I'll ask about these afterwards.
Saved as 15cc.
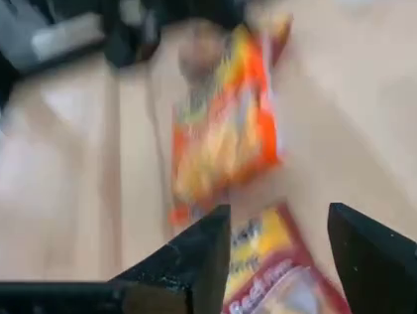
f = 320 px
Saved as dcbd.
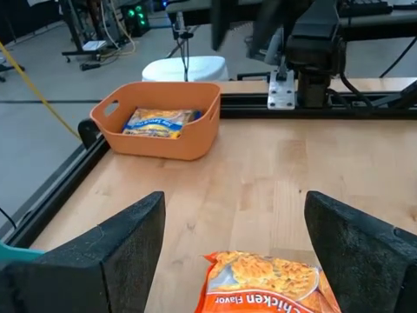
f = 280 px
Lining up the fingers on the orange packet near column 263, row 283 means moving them 1.4 inches to the right and 5.3 inches down.
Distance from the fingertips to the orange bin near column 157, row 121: 16.4 inches.
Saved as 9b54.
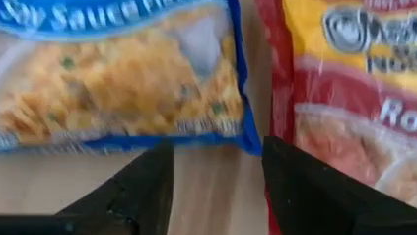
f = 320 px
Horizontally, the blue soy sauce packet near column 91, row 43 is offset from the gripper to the left.
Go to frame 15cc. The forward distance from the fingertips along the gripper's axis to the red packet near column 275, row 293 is 2.5 inches.
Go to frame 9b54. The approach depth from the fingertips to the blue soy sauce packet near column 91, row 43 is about 0.8 inches.
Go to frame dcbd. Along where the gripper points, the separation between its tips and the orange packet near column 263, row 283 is 4.0 inches.
